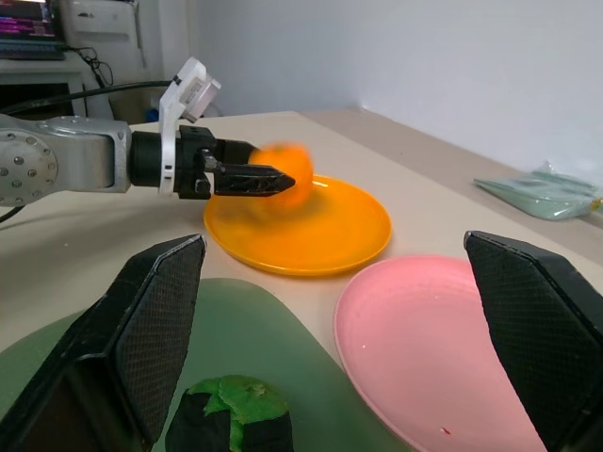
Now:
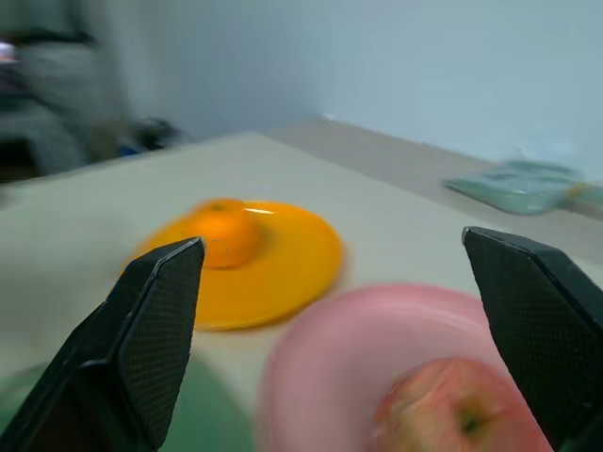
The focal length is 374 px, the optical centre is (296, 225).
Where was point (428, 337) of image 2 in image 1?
[462, 306]
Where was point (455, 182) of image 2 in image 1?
[485, 182]
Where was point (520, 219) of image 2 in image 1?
[543, 223]
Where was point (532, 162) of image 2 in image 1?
[558, 174]
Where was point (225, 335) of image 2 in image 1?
[286, 282]
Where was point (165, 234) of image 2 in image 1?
hidden
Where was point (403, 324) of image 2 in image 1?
[441, 293]
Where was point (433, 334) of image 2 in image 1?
[467, 304]
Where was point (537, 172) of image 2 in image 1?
[563, 184]
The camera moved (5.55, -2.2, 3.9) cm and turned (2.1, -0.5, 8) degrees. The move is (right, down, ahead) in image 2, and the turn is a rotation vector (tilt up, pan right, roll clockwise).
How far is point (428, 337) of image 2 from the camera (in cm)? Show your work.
Same point in image 1: (462, 306)
Lens distortion: small
Corrected for the turn = (462, 306) rotated by (-2.1, 0.5, -8) degrees = (478, 296)
Disparity in x = 478 − 428 = 50 px
Pixels from centre = 478 − 296 = 182 px
Depth = (focal length × move right − pixels from centre × move ahead) ÷ disparity = (374 × 5.55 − 182 × 3.9) ÷ 50 = (2075.7 − 709.8) ÷ 50 = 1365.9 ÷ 50 = 27.3 cm
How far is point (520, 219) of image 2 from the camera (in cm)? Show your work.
Same point in image 1: (543, 223)
Lens distortion: small
Corrected for the turn = (543, 223) rotated by (-2.1, 0.5, -8) degrees = (546, 202)
Disparity in x = 546 − 520 = 26 px
Pixels from centre = 546 − 296 = 250 px
Depth = (focal length × move right − pixels from centre × move ahead) ÷ disparity = (374 × 5.55 − 250 × 3.9) ÷ 26 = (2075.7 − 975) ÷ 26 = 1100.7 ÷ 26 = 42.3 cm
